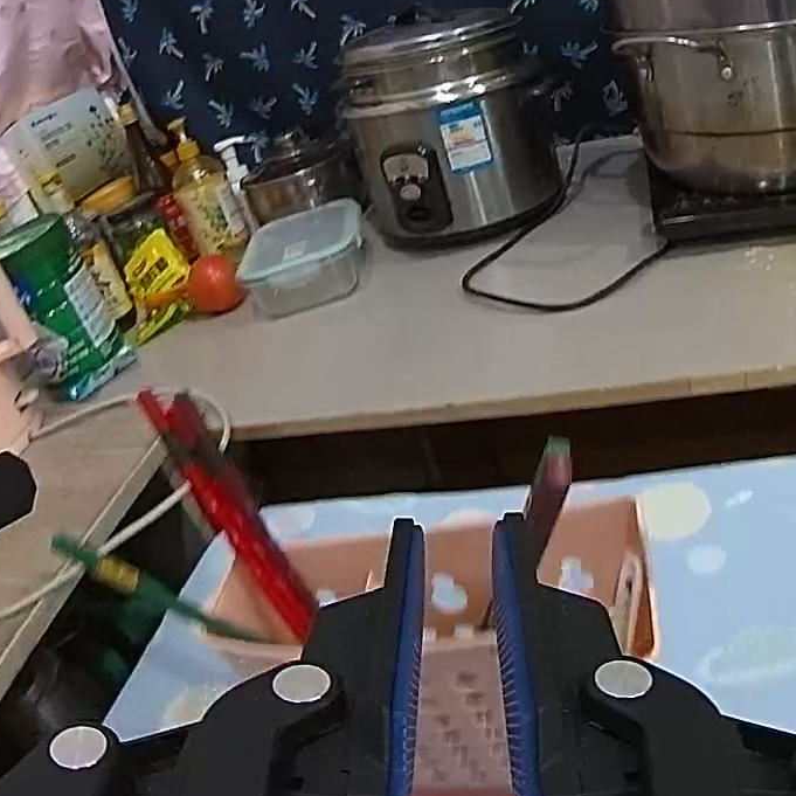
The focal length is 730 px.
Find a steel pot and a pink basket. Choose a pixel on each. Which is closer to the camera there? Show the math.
Steel pot: at (447, 113), depth ≈ 76.0 cm
Pink basket: at (596, 556), depth ≈ 30.1 cm
Compare the depths: 30.1 < 76.0
Answer: pink basket
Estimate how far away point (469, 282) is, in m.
0.769
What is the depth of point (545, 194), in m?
0.856
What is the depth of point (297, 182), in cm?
100.4
